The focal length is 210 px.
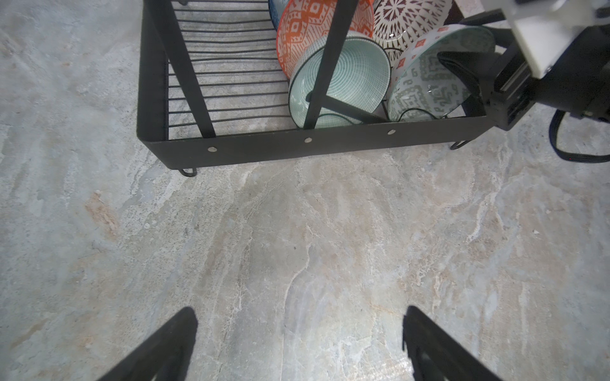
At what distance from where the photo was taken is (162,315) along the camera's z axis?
8.21 inches

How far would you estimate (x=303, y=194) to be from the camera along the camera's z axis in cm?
26.5

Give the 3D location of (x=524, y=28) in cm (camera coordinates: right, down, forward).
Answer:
(16.1, -11.1, 15.3)

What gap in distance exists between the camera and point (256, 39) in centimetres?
32.6

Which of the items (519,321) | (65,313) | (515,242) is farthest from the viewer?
(515,242)

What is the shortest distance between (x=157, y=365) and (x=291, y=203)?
198mm

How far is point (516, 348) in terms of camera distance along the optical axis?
0.244m

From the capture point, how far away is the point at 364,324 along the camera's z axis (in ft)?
0.754

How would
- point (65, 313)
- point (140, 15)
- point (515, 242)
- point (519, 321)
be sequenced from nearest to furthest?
point (65, 313), point (519, 321), point (515, 242), point (140, 15)

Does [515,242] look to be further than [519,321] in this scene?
Yes

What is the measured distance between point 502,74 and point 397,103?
0.402ft

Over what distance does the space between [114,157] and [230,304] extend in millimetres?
206

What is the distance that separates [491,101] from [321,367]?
29.1 centimetres

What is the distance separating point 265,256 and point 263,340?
7.6 centimetres

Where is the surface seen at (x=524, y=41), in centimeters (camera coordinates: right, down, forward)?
(16.5, -10.6, 15.7)

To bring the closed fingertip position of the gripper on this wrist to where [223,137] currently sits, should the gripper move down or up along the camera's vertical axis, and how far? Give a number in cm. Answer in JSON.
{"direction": "up", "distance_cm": 10.0}

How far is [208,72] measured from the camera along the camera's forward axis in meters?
0.293

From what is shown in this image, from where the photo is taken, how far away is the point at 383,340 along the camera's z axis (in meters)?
0.228

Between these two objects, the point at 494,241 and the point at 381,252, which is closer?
the point at 381,252

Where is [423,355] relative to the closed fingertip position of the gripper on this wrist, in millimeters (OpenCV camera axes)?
(47, 5, -15)

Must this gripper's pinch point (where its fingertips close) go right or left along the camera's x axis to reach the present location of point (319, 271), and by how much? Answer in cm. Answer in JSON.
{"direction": "right", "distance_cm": 2.2}

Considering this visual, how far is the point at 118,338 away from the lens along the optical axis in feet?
0.652

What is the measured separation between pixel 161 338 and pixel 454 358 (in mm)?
95

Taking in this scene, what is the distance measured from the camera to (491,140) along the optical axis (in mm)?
332

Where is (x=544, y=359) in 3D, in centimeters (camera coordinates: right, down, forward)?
(28.1, 17.6, 24.4)

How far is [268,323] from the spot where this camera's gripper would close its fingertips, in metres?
0.147

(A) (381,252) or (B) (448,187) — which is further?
(B) (448,187)
